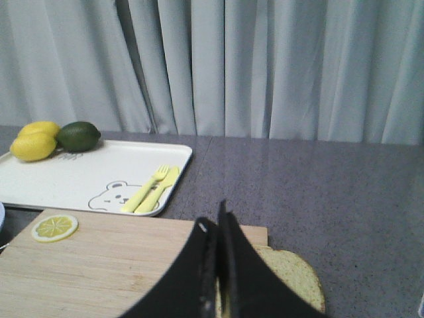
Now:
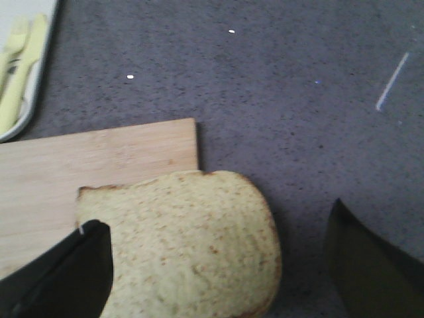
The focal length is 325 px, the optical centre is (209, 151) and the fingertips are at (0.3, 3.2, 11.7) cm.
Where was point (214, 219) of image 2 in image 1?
[279, 274]
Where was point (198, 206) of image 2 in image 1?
[269, 264]
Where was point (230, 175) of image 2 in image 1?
[291, 254]
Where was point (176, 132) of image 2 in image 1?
[255, 232]
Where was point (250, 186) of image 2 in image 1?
[304, 262]
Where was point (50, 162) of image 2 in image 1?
[172, 231]
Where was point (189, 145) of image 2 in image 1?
[263, 240]
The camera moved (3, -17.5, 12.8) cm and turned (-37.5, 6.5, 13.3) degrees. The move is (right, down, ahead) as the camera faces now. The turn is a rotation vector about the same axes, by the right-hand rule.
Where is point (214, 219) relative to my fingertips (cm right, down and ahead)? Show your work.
Same point in image 1: (279, 274)
Lens distortion: small
With the camera's turn undone = (279, 274) rotated by (37.5, -6.5, -13.3) degrees = (240, 40)
Shift in y = 40 − 219 = -179 px
Pixels from centre = 40 − 151 = -111 px
Depth = (focal length × move down − pixels from centre × move ahead) ÷ shift = (325 × (-17.5) − (-111) × 12.8) ÷ (-179) = (-5687.5 − (-1420.8)) ÷ (-179) = -4266.7 ÷ (-179) = 23.8 cm
Right of the camera = (x − centre x) × depth ÷ focal length = (214 − 209) × 23.8 ÷ 325 = 0.4 cm
Down from the camera = (y − centre y) × depth ÷ focal length = (219 − 151) × 23.8 ÷ 325 = 5.0 cm
Offset = (right, down, depth) − fingertips = (0.4, 5.0, 23.8) − (0.3, 3.2, 11.7) = (0.1, 1.8, 12.1) cm
Between the fingers? no
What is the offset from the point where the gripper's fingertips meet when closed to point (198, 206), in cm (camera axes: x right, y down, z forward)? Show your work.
Same point in image 1: (269, 264)
Lens distortion: small
With the camera's turn undone = (269, 264) rotated by (37.5, -6.5, -13.3) degrees = (229, 32)
Shift in y = 32 − 206 = -174 px
Pixels from centre = 32 − 151 = -119 px
Depth = (focal length × move down − pixels from centre × move ahead) ÷ shift = (325 × (-17.5) − (-119) × 12.8) ÷ (-174) = (-5687.5 − (-1523.2)) ÷ (-174) = -4164.3 ÷ (-174) = 23.9 cm
Right of the camera = (x − centre x) × depth ÷ focal length = (198 − 209) × 23.9 ÷ 325 = -0.8 cm
Down from the camera = (y − centre y) × depth ÷ focal length = (206 − 151) × 23.9 ÷ 325 = 4.0 cm
Offset = (right, down, depth) − fingertips = (-0.8, 4.0, 23.9) − (0.3, 3.2, 11.7) = (-1.1, 0.8, 12.2) cm
Between the fingers? no
